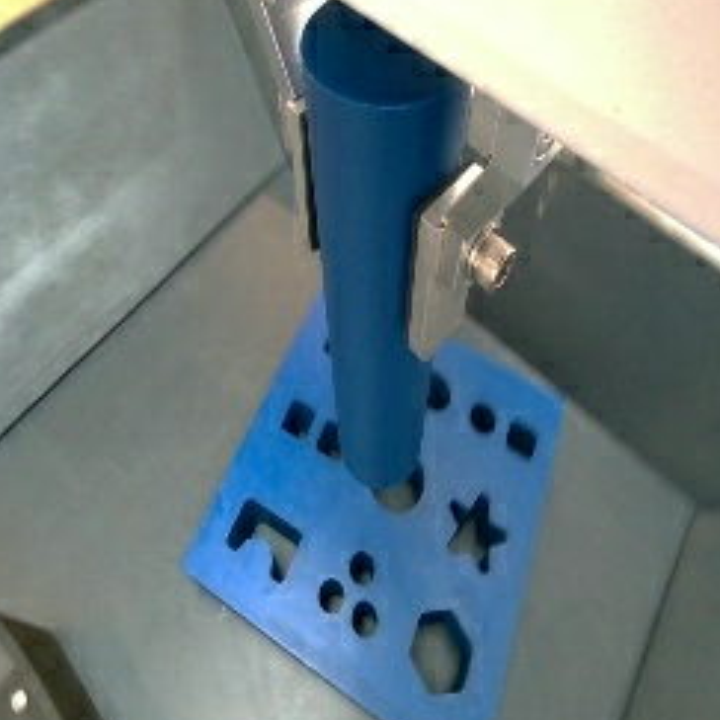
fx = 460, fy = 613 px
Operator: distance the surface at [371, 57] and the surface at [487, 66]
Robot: about 38 millimetres
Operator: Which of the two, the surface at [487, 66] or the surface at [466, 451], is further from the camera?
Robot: the surface at [466, 451]
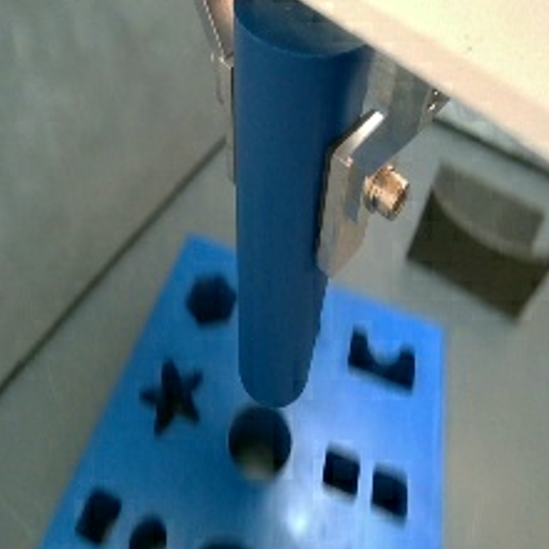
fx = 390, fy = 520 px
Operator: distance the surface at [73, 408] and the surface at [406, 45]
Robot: about 331 millimetres
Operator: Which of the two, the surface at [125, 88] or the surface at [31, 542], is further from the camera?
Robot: the surface at [125, 88]
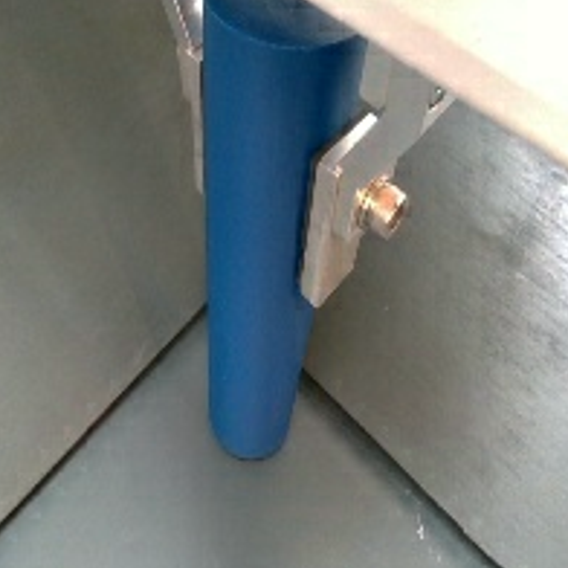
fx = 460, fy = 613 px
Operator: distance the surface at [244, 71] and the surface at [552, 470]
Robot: about 169 millimetres
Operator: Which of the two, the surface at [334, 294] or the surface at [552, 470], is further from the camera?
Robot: the surface at [334, 294]
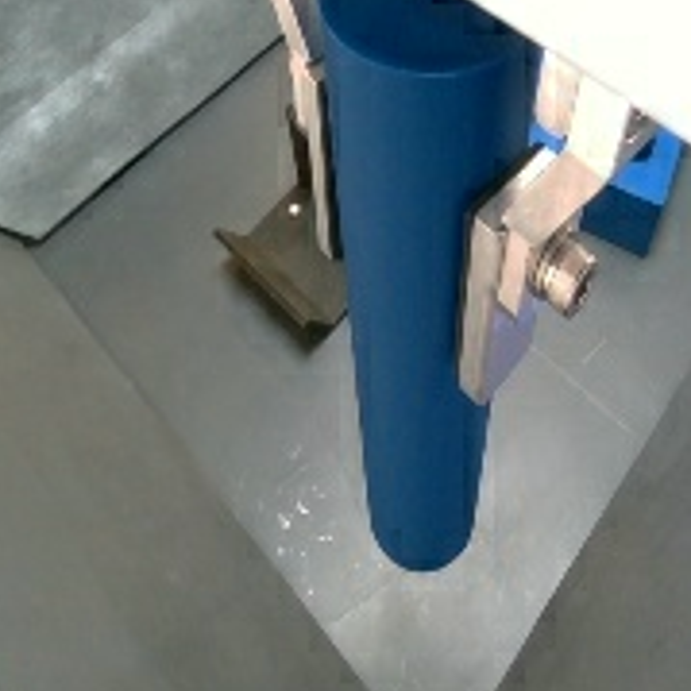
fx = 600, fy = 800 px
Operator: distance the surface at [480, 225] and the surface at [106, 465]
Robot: about 385 millimetres
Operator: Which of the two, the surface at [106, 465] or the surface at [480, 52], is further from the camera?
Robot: the surface at [106, 465]
